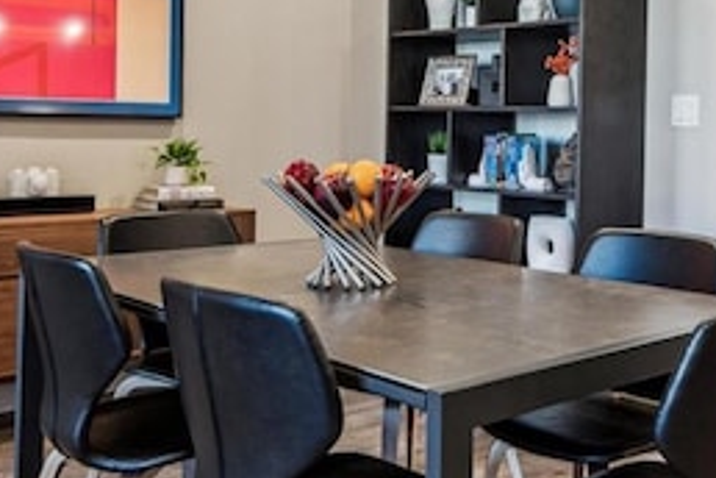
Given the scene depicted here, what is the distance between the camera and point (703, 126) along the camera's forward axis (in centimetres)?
335

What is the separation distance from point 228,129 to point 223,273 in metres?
2.29

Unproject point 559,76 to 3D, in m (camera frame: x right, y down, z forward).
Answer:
(0.77, -0.62, 3.61)

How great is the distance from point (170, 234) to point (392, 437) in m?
0.92

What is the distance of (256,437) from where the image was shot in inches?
57.0

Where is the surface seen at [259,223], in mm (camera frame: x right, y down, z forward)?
(-444, -84, 4654)

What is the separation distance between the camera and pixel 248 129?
4.57m

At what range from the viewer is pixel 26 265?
2070mm

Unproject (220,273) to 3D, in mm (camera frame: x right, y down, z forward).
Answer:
(-306, 73, 2313)

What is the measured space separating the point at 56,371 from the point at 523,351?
0.98 meters

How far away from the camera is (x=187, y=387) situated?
158 centimetres

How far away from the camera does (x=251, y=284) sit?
215 centimetres

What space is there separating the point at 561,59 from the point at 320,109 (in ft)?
5.04

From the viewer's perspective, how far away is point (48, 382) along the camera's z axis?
2.08 metres

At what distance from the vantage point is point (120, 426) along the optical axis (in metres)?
2.15

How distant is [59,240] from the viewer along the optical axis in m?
3.64

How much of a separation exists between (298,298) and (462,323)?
39 centimetres

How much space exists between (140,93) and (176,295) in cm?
281
